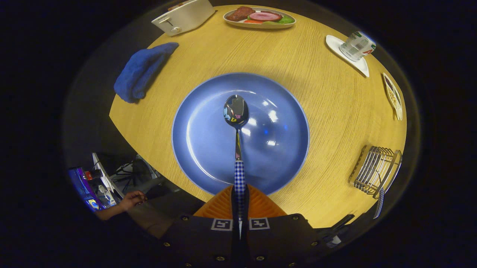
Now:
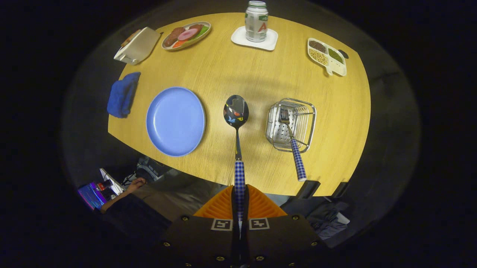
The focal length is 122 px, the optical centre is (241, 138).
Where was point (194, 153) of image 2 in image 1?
hidden
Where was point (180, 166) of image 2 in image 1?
hidden
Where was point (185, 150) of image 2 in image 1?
hidden
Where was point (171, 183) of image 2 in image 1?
[187, 210]
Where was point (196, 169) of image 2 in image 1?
hidden
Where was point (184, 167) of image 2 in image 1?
hidden
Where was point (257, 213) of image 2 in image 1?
on the gripper
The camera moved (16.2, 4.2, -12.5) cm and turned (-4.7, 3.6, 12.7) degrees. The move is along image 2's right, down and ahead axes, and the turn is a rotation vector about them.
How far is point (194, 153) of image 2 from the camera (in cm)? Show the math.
In image 1: hidden, so can't triangulate
Depth by eye ≈ 31.6 cm
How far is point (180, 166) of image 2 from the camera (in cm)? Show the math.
In image 1: hidden, so can't triangulate
Depth by eye ≈ 32.9 cm
